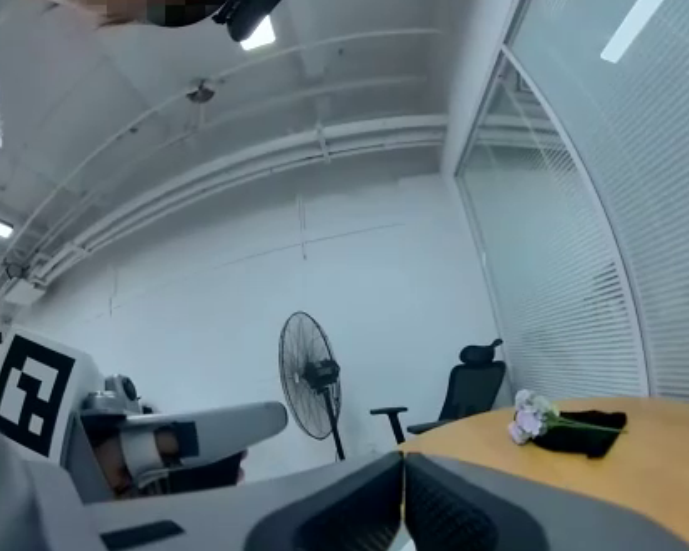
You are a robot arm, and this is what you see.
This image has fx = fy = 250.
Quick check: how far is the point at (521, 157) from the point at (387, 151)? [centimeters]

165.8 cm.

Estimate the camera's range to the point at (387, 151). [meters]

2.516 m.

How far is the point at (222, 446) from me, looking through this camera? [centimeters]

13.1 cm.

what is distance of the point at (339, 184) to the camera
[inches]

96.9 in.

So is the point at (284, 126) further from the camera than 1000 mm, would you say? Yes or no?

Yes.

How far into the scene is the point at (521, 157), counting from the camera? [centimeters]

105.5 cm.

